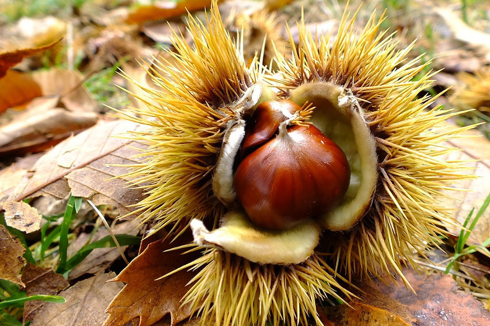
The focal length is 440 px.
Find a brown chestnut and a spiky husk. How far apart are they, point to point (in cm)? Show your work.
Brown chestnut: at (289, 171), depth ≈ 9.6 cm
Spiky husk: at (393, 137), depth ≈ 9.9 cm
Offset in the image plane ≈ 2.5 cm
Depth offset = 9.9 - 9.6 = 0.3 cm
Straight-line distance = √(offset in the image plane² + depth offset²) = √(2.5² + 0.3²) = 2.5 cm
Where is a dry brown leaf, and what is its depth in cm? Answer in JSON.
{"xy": [33, 127], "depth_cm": 16.3}
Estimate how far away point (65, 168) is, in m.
0.125
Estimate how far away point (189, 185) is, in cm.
10.4
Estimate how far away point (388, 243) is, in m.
0.100
